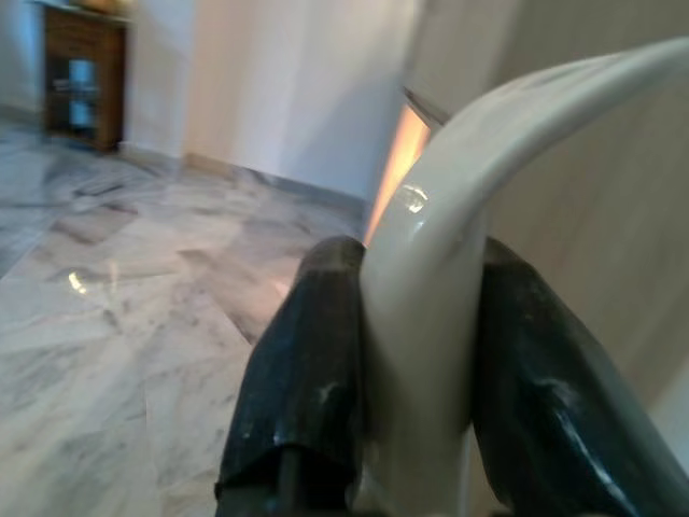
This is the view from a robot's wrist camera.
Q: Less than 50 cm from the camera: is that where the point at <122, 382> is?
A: no
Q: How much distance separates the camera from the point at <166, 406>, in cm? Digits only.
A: 98.9
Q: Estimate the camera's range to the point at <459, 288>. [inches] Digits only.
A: 2.5
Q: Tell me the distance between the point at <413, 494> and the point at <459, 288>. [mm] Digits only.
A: 39
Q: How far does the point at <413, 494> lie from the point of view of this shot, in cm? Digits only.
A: 7.5
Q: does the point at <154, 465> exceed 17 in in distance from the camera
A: yes
